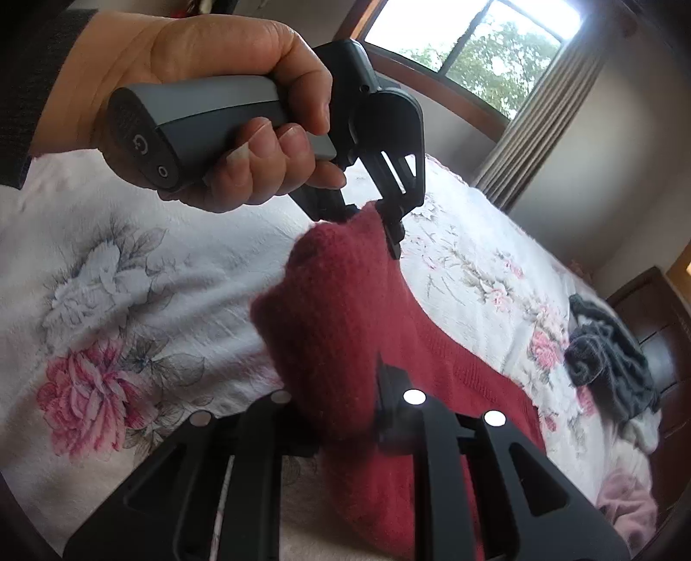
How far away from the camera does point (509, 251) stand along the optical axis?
80.0 cm

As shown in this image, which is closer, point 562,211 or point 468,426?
point 468,426

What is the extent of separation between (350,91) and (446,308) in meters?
0.377

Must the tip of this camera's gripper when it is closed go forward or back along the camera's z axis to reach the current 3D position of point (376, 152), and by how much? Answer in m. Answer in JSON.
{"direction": "forward", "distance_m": 0.064}

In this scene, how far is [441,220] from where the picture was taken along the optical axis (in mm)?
699

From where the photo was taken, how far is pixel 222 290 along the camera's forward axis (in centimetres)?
25.4

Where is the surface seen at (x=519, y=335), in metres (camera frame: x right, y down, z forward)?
(0.366, 0.111, 0.474)

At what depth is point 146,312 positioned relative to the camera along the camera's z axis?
184 mm

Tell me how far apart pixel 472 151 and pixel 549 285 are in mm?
1095

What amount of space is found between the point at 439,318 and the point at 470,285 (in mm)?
176

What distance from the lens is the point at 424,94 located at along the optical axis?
1.388m

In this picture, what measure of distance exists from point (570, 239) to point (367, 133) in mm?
1895

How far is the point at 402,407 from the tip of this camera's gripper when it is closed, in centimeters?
5.4

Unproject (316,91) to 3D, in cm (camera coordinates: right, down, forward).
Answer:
(-1.6, -9.7, 10.8)

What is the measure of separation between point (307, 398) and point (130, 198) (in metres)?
0.349

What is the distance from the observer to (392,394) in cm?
8.5

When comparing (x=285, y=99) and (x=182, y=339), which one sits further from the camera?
(x=182, y=339)

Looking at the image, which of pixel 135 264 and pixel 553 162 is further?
pixel 553 162

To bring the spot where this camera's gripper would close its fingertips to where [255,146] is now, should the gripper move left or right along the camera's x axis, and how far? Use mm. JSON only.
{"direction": "left", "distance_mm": 39}

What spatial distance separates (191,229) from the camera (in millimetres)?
277

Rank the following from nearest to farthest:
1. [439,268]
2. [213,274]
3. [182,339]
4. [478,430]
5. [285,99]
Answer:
[478,430], [285,99], [182,339], [213,274], [439,268]

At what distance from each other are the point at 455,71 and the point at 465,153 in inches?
23.53

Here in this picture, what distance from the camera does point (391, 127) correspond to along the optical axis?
172mm

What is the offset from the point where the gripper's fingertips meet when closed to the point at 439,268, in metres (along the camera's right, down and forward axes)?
(0.187, -0.067, 0.394)

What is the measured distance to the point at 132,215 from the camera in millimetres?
232

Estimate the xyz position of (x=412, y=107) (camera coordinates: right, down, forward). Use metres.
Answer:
(0.046, -0.127, 0.157)

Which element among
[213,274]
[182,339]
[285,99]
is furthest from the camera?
[213,274]
